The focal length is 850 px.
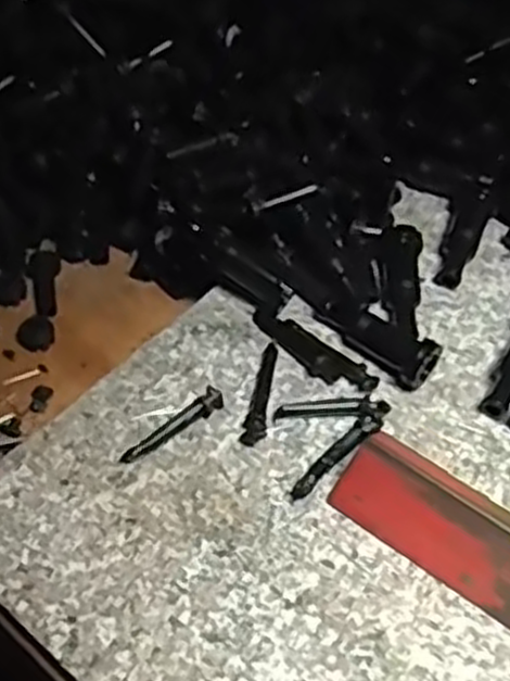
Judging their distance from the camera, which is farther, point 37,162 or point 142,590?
point 37,162

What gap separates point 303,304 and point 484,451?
0.123 m

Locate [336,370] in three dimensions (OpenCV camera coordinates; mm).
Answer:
(41, 16, 438)

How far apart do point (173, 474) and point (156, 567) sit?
0.048m

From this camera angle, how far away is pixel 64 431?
40.6 centimetres

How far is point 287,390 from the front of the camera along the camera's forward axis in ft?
1.421

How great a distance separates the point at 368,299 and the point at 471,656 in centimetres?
19.5

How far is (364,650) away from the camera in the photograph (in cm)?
35.3

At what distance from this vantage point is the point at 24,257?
504 mm

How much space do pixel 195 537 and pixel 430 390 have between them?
0.479 ft

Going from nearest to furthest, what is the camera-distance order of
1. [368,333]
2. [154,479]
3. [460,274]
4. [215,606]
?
[215,606] → [154,479] → [368,333] → [460,274]

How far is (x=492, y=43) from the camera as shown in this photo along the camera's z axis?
57.2 centimetres

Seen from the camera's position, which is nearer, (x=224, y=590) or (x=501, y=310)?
(x=224, y=590)

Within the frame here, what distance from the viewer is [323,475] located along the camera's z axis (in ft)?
1.317

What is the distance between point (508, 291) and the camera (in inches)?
19.46

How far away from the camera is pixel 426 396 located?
1.445 feet

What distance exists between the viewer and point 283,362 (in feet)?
1.455

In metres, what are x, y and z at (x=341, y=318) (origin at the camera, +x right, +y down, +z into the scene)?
(0.044, -0.010, 0.452)

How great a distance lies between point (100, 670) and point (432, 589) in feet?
0.486

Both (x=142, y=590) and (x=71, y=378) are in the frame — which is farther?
(x=71, y=378)

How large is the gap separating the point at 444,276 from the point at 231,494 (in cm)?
18.3

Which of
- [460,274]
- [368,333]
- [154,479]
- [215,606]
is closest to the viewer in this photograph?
[215,606]

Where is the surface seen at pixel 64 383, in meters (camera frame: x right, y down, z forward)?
(-0.103, 0.023, 0.453)
